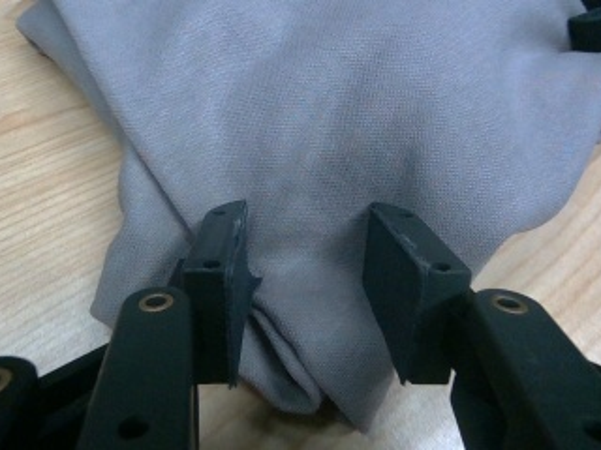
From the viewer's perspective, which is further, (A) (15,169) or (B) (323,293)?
(A) (15,169)

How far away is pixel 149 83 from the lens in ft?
0.326

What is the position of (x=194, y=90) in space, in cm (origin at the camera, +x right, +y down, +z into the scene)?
(-2.6, -3.3, 9.9)

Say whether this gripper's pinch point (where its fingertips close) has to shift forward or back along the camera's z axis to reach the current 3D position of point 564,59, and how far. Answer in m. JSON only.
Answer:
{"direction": "forward", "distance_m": 0.025}

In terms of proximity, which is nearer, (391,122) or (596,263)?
(391,122)

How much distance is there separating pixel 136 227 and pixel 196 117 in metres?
0.030

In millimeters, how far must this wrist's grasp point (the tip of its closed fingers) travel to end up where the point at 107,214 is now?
59

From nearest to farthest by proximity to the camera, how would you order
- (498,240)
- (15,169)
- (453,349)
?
(453,349)
(498,240)
(15,169)

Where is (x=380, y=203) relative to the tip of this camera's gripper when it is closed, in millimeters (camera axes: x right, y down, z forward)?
(18, -13, -15)

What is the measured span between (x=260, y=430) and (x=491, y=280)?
0.253 ft

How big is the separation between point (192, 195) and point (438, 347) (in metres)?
0.061

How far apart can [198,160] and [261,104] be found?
0.068 ft

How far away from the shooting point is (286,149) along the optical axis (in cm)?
9.7

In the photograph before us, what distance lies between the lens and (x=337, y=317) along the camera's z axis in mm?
93

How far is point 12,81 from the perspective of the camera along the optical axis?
0.452 ft

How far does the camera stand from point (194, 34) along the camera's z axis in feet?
0.332

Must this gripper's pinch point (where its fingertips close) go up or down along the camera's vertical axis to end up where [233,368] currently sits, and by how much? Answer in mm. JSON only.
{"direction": "down", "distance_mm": 19}

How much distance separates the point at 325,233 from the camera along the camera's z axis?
9.9 centimetres

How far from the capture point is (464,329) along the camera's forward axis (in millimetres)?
71

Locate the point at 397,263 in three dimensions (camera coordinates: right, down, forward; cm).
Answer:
(1.9, 0.8, 8.2)

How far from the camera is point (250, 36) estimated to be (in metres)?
0.102

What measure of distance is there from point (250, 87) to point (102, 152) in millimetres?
60

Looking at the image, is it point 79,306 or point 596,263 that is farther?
point 596,263

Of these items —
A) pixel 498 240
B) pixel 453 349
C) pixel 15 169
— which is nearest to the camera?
pixel 453 349

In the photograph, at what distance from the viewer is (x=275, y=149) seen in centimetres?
9.7

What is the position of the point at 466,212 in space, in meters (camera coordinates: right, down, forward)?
(0.037, -0.003, 0.095)

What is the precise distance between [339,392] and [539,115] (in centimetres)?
9.1
